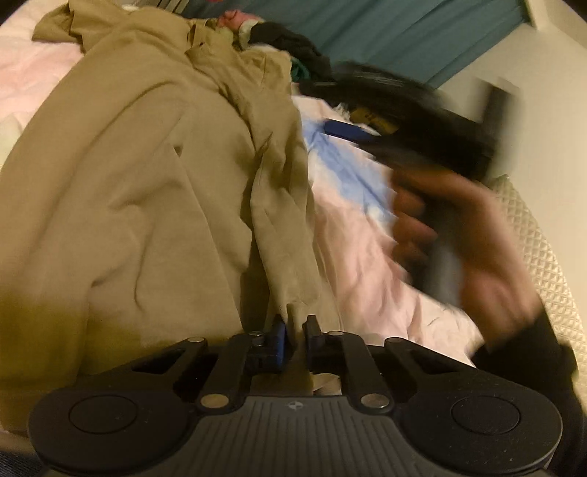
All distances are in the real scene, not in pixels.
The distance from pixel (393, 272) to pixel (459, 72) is 2.132 m.
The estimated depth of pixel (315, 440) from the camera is 0.048 m.
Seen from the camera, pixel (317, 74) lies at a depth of 1.085 m.
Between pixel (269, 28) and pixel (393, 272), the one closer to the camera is pixel (393, 272).
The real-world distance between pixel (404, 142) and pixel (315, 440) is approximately 0.199 m.
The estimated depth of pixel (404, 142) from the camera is 0.183 m.
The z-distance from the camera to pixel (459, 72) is 1.486 m.
